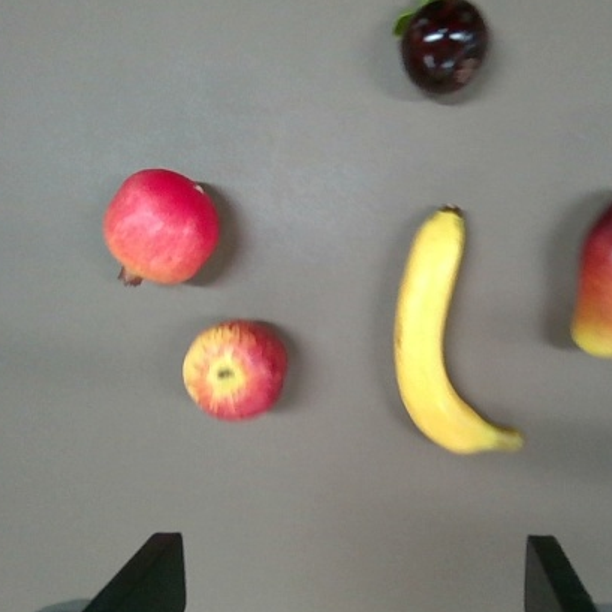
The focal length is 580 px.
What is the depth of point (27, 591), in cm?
51.3
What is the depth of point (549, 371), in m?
0.458
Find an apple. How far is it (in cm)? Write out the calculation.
Pixel: (235, 368)
Endpoints: (183, 371), (286, 371)
Size in the image = 286 − 183 = 103 px
True size ≈ 7.2 cm
Depth = focal length × true size / size in the image = 580 × 7.2 / 103 = 40.5 cm
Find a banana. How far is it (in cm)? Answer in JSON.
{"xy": [434, 341], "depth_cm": 42.2}
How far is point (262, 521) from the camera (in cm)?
49.2
